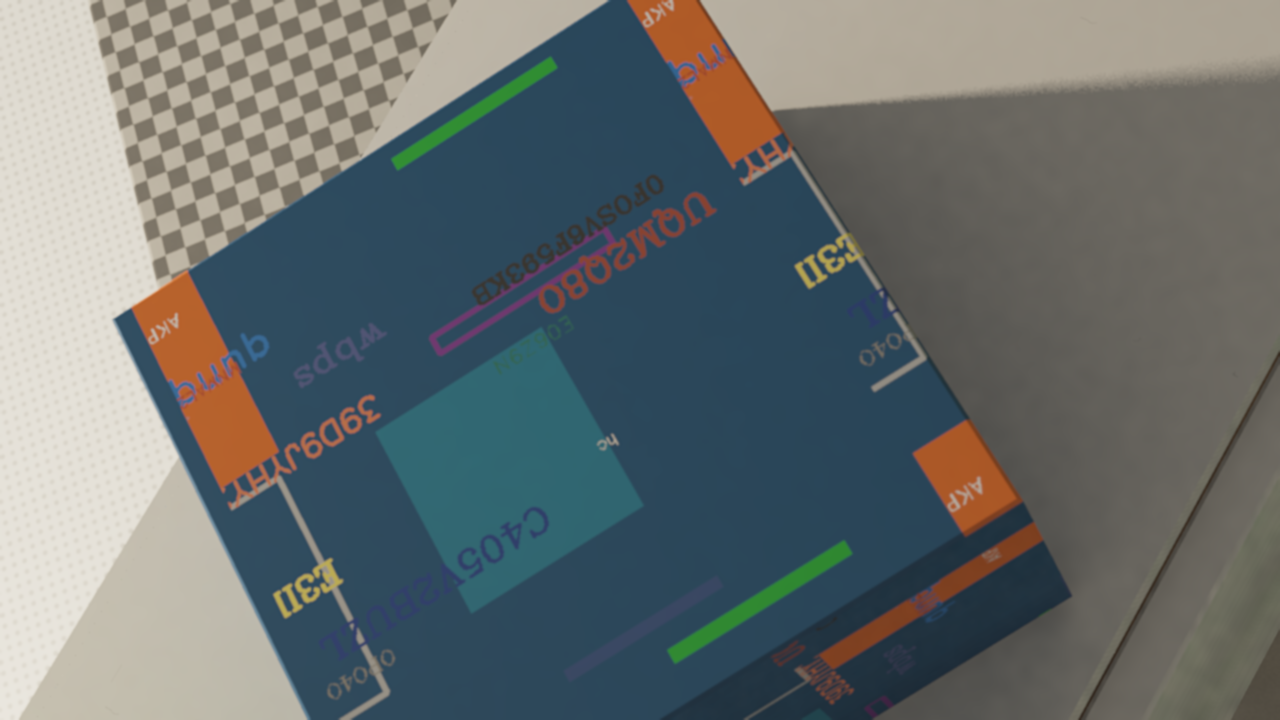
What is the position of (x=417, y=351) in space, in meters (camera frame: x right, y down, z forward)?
(-0.043, -0.002, 0.507)

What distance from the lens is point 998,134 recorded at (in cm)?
57.4

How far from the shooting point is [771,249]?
49.4 cm

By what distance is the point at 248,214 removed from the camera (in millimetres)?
1211

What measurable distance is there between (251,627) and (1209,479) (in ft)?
0.71

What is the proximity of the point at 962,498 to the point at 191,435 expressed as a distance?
0.15 meters

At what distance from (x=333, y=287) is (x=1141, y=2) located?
0.19m

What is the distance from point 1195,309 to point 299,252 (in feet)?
0.62

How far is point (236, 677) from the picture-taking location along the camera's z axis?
0.58 m

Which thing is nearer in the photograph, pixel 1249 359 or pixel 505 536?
pixel 505 536

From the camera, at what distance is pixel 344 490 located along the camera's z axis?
19.78 inches

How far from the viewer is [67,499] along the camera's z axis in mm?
1942

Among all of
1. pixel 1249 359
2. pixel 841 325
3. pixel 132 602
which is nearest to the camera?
pixel 841 325

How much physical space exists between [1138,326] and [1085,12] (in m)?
0.07

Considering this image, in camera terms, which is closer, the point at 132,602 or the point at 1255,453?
the point at 1255,453

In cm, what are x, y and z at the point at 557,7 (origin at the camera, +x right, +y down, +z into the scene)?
(-1.9, -8.3, 61.4)

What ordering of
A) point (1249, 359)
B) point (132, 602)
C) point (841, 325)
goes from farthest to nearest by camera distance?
1. point (132, 602)
2. point (1249, 359)
3. point (841, 325)

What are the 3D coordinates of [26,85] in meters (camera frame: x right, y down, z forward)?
(-0.487, -0.218, 2.067)

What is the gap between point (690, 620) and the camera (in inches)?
18.73

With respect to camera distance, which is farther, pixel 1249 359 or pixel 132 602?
pixel 132 602

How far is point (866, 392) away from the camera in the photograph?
1.575 feet

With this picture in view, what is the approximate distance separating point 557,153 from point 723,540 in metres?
0.09

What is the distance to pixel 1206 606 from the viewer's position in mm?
541
